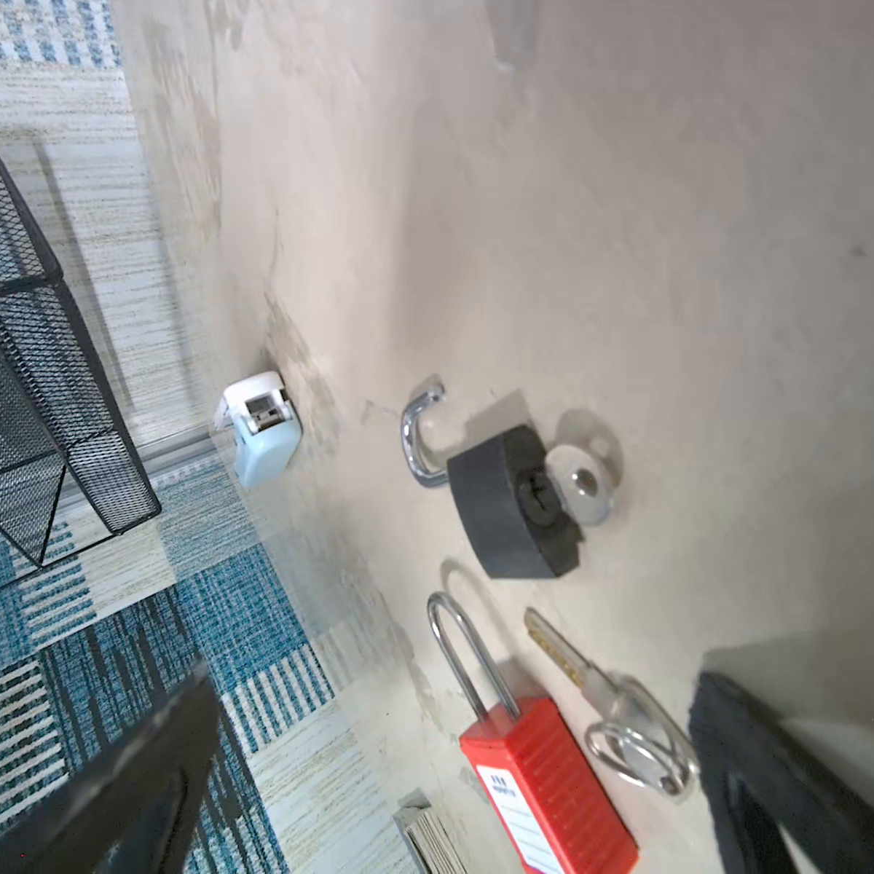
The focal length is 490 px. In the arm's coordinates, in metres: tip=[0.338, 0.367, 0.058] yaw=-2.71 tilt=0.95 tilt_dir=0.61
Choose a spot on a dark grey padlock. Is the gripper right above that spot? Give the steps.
Dark grey padlock: at (518, 526)
Spot straight below the gripper: (594, 597)
Error right in the image ≈ -0.014 m
Error up in the image ≈ 0.020 m
Image right, in the arm's axes = (cos(yaw), sin(yaw)) = (cos(-2.71), sin(-2.71)) = (-0.908, -0.418)
Image up, in the arm's axes = (-sin(yaw), cos(yaw)) = (0.418, -0.908)
Move = error right × image right + error up × image up = -0.014 × (-0.908, -0.418) + 0.020 × (0.418, -0.908) = (0.021, -0.012) m
Goal = tip + move = (0.338, 0.367) + (0.021, -0.012) = (0.359, 0.355) m
Length of the move = √(0.021² + (-0.012)²) = 0.024 m
Lined up (within 0.02 m)? 0.024 ≥ 0.02, so no
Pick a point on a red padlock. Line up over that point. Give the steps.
Red padlock: at (518, 744)
Spot straight below the gripper: (594, 597)
Error right in the image ≈ -0.002 m
Error up in the image ≈ -0.050 m
Image right, in the arm's axes = (cos(yaw), sin(yaw)) = (cos(-2.71), sin(-2.71)) = (-0.908, -0.418)
Image up, in the arm's axes = (-sin(yaw), cos(yaw)) = (0.418, -0.908)
Move = error right × image right + error up × image up = -0.002 × (-0.908, -0.418) + (-0.050) × (0.418, -0.908) = (-0.019, 0.046) m
Goal = tip + move = (0.338, 0.367) + (-0.019, 0.046) = (0.319, 0.413) m
Length of the move = √((-0.019)² + 0.046²) = 0.050 m
Lined up before the move (within 0.02 m)? 0.050 ≥ 0.02, so no
